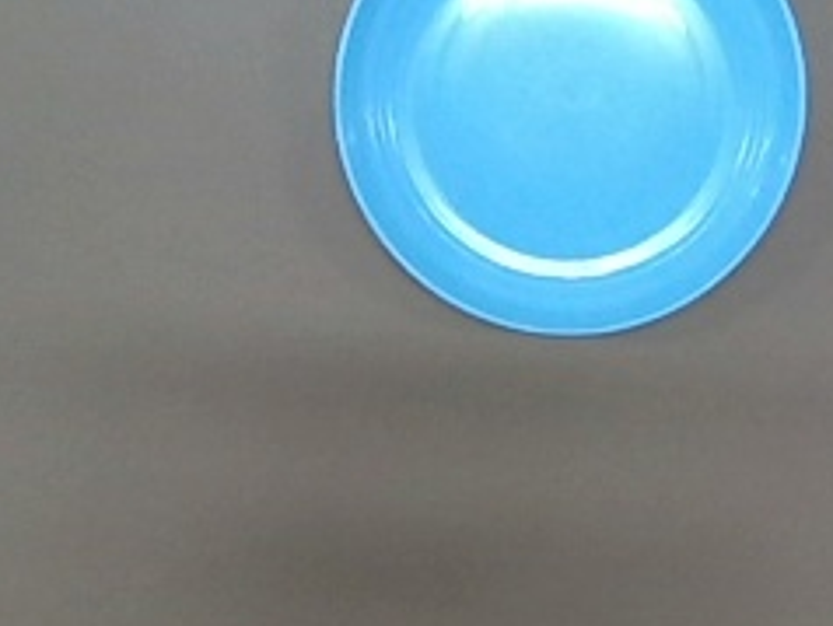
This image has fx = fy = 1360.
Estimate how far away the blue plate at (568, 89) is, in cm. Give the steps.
Actual size ≈ 19.5 cm
Edges: (337, 97), (803, 97)
Apparent size = 803 − 337 = 466 px
Distance = focal length × actual size / apparent size = 1360 × 19.5 / 466 = 56.9 cm
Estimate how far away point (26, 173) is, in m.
0.596
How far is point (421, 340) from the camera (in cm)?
61.2
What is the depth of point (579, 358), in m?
0.614
